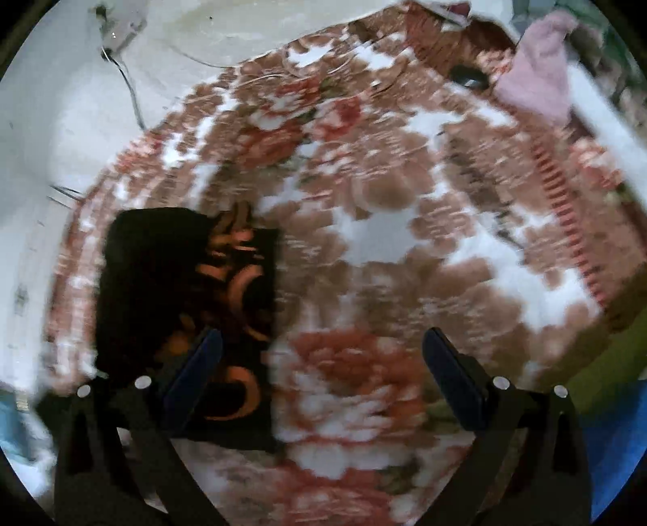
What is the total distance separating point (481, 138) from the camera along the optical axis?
0.982 feet

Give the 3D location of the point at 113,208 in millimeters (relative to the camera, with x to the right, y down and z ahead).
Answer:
(-705, -180, 597)

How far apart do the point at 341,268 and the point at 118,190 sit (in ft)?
2.757

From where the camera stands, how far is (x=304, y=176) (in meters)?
0.366

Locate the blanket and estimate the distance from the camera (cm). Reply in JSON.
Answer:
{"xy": [384, 227], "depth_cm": 29.2}

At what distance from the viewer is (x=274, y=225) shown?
34.4 cm

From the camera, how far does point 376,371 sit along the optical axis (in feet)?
0.745

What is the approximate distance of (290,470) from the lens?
0.198m

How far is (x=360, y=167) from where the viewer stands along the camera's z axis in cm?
33.8

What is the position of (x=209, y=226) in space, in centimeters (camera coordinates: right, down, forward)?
(-16.2, -5.1, 32.5)

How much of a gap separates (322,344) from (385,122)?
1.171ft

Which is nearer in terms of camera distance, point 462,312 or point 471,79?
point 462,312

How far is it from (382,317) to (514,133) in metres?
0.378

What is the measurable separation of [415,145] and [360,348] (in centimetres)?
29.6

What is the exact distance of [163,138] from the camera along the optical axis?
59.2 centimetres

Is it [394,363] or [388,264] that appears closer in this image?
[394,363]

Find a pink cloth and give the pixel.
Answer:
(538, 77)

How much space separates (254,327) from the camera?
0.268 meters
